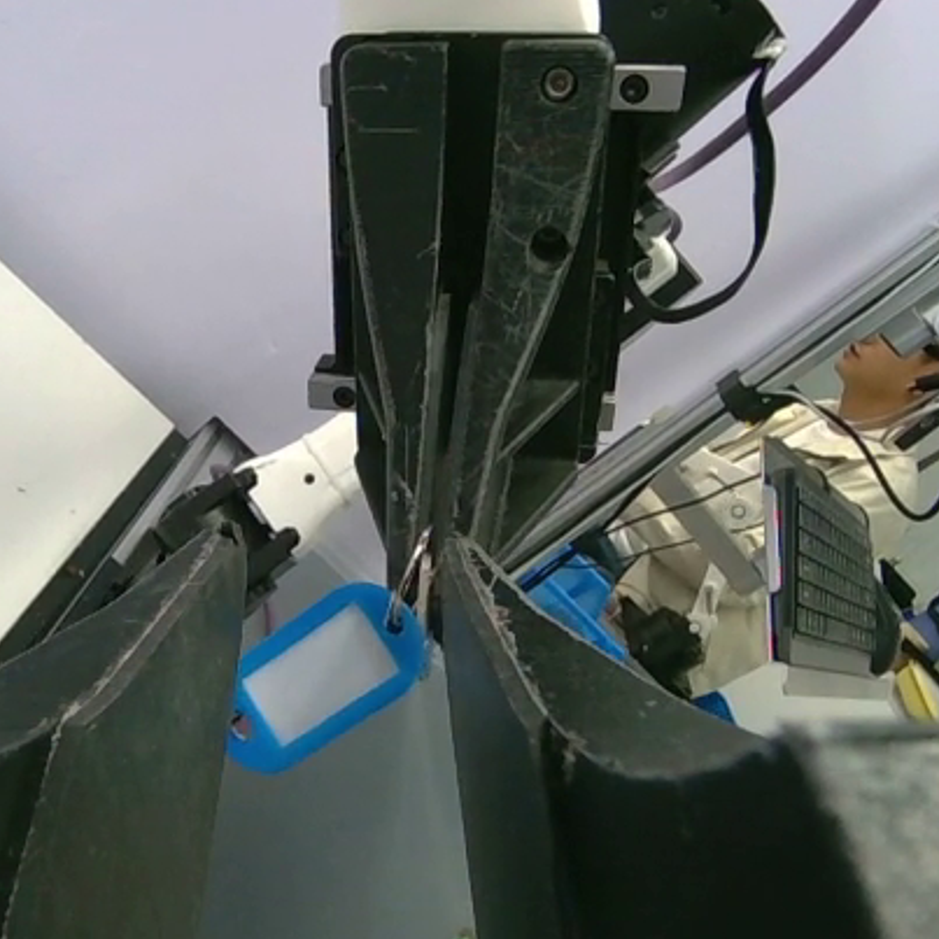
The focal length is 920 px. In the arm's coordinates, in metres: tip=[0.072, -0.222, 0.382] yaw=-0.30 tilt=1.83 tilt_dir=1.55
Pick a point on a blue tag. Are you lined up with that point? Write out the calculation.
Blue tag: pixel (322, 683)
Where the gripper would land if lowered straight down: left of the image
Offset right in the image ≈ 0.016 m
Offset up in the image ≈ -0.004 m
Image right, in the arm's axes = (cos(yaw), sin(yaw)) = (cos(-0.30), sin(-0.30)) = (0.955, -0.296)
Image up, in the arm's axes = (-sin(yaw), cos(yaw)) = (0.296, 0.955)
Move = offset right × image right + offset up × image up = 0.016 × (0.955, -0.296) + (-0.004) × (0.296, 0.955) = (0.014, -0.009) m
Goal = tip + move = (0.072, -0.222) + (0.014, -0.009) = (0.086, -0.231) m
Distance to move = √(0.014² + (-0.009)²) = 0.017 m
Lined up (within 0.02 m)? 0.017 < 0.02, so yes
